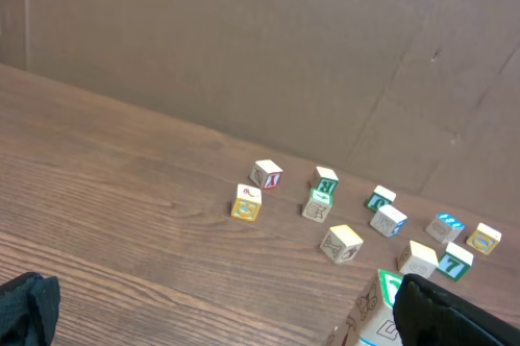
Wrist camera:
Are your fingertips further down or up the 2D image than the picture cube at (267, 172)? down
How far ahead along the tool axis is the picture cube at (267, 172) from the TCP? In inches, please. about 14.0 in
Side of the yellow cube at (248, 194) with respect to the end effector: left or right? right
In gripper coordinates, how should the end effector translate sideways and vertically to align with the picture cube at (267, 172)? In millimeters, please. 74 mm to the right and 135 mm down
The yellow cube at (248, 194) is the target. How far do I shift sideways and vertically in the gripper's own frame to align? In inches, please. 1.6 in to the right and 5.1 in down
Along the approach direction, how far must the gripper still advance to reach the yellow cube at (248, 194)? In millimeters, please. about 284 mm
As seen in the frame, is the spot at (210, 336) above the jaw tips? no
